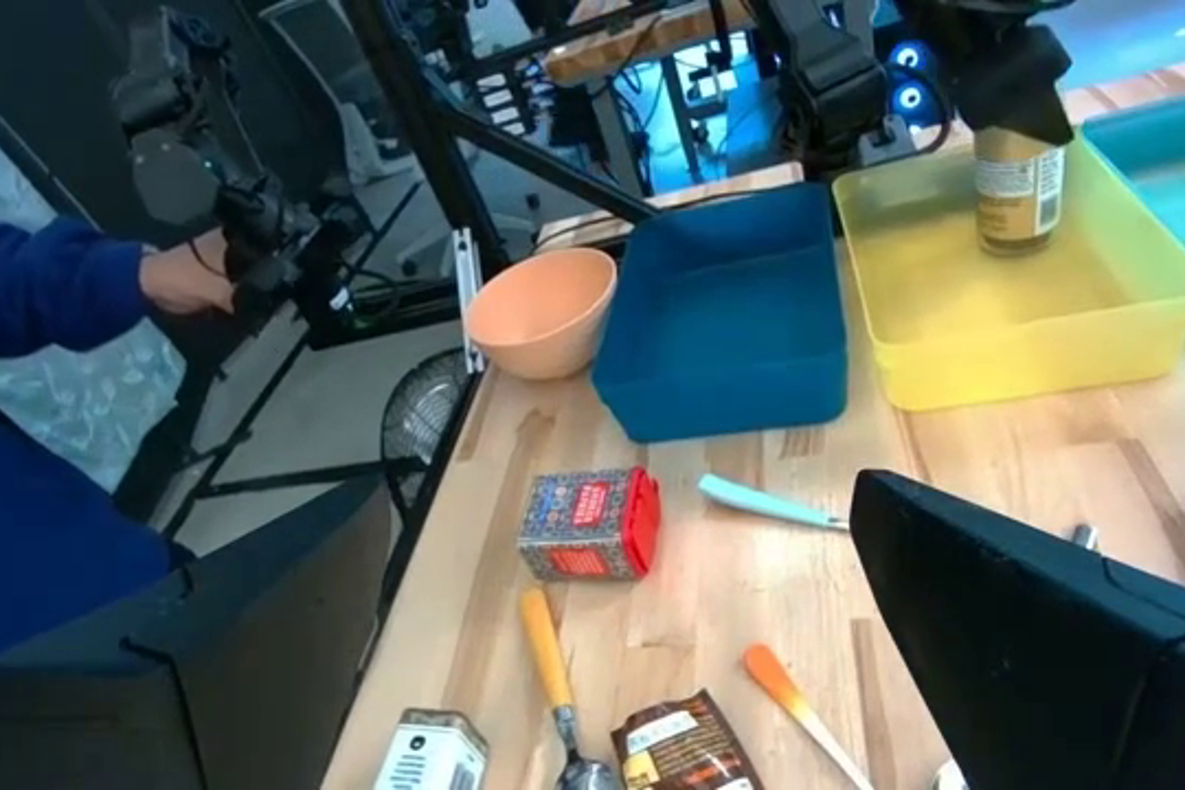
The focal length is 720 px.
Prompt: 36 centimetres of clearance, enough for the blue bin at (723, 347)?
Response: Yes.

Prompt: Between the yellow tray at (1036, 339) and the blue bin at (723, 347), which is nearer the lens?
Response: It's the yellow tray.

